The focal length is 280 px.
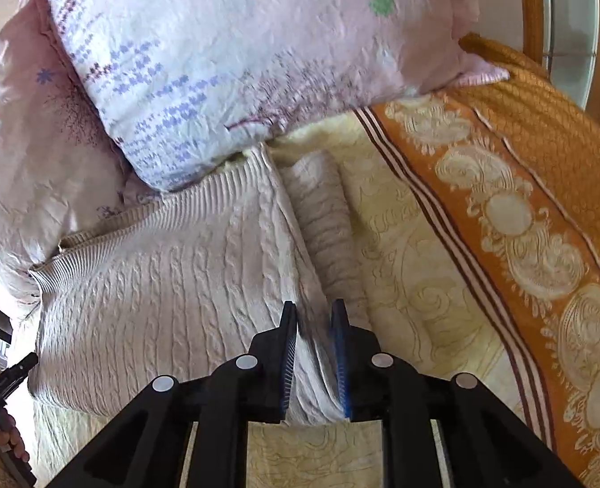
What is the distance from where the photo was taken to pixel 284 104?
0.716 feet

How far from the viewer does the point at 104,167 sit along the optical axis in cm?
28.6

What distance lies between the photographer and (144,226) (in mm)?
254

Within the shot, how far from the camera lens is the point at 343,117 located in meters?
0.23

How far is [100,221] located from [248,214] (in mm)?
251

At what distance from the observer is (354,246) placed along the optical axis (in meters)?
0.17

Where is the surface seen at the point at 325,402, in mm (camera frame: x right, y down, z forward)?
(10, 71, 108)

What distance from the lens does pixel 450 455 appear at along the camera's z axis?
4.7 cm

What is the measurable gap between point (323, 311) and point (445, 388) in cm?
7.2

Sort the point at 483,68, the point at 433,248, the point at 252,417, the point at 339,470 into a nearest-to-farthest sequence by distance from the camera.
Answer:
the point at 252,417
the point at 339,470
the point at 433,248
the point at 483,68

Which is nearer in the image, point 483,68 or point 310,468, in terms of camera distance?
point 310,468

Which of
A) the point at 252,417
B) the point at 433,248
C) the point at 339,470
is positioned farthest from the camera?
the point at 433,248

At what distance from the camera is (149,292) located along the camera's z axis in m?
0.19

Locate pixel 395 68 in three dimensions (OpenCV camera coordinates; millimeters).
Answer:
(83, -156, 197)

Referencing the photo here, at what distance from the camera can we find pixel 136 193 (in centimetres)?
32.5

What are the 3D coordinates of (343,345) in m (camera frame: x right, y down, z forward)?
(0.015, 0.035, 0.089)

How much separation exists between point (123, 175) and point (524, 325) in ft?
1.46

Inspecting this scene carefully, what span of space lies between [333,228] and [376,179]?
6.1 cm

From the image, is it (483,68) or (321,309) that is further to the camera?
(483,68)

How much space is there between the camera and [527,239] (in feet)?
0.43

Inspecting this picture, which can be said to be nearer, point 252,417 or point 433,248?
point 252,417

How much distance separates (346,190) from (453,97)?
16.0cm

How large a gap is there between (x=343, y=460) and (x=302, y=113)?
0.26 metres
